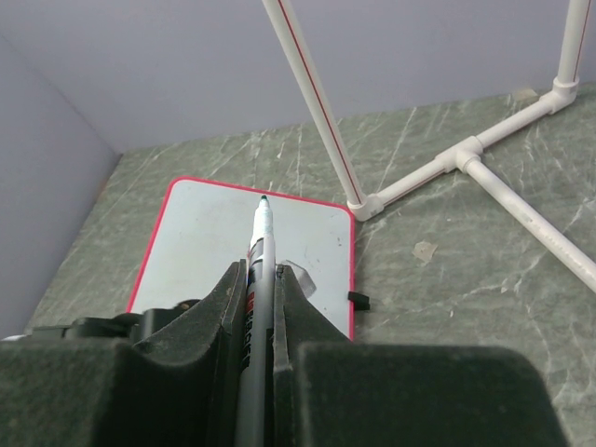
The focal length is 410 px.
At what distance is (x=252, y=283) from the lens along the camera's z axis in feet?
0.436

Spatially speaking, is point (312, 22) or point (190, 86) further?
point (190, 86)

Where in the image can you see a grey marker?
(260, 234)

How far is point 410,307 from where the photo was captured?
1.895 feet

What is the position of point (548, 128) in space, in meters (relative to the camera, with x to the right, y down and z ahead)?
(0.405, -0.153, 0.667)

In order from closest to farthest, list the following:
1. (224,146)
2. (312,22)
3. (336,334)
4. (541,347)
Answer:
(336,334) → (541,347) → (312,22) → (224,146)

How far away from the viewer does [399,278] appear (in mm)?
608

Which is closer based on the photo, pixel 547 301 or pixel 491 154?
pixel 547 301

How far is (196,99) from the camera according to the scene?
2.960ft

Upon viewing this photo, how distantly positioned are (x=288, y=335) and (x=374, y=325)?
52.4 cm

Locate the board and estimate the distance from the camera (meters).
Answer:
(203,234), 0.592 meters

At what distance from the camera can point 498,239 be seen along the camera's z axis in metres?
0.591

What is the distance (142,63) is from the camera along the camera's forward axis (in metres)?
0.848

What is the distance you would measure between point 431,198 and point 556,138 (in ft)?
0.703

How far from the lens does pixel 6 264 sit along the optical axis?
2.733 ft

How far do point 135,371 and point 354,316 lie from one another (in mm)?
579

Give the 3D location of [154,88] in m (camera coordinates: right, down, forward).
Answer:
(-0.327, -0.308, 0.898)

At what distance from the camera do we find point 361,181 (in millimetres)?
741

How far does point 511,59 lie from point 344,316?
517mm
